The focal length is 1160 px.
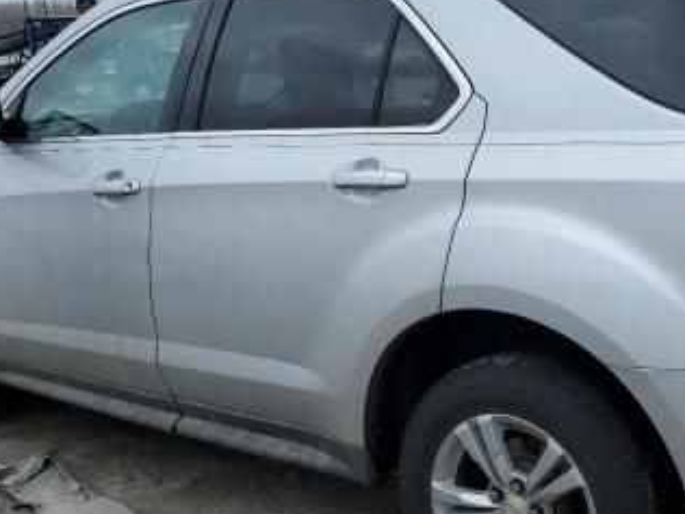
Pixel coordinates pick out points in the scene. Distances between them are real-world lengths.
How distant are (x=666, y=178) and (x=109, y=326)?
2.04 meters

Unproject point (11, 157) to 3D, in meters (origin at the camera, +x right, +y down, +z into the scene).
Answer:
(-1.14, -0.34, 4.21)

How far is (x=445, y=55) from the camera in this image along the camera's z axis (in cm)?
296

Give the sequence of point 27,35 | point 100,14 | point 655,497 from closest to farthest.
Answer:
point 655,497 → point 100,14 → point 27,35

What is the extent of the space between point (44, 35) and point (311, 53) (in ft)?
79.7

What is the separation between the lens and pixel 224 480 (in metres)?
4.22

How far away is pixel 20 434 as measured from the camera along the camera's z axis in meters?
4.82

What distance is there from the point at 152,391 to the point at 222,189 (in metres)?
0.80

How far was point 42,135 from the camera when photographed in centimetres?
414

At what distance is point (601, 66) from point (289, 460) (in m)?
1.45

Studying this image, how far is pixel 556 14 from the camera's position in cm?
279

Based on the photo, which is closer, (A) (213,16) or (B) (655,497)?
(B) (655,497)

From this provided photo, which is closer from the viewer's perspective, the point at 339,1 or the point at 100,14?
the point at 339,1

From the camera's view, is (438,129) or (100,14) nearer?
(438,129)

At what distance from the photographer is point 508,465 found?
9.14 feet

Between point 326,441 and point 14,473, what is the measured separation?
1.51 metres

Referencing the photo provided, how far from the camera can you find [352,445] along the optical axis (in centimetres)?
317

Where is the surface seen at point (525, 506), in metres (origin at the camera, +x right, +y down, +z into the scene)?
(0.44, 0.60, 2.75)

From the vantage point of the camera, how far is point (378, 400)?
3.10 meters

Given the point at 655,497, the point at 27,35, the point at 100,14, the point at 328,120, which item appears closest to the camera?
the point at 655,497

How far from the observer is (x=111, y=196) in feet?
12.2

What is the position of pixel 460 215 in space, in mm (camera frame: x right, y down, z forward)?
(284, -99, 2780)

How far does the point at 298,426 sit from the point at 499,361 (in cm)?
78
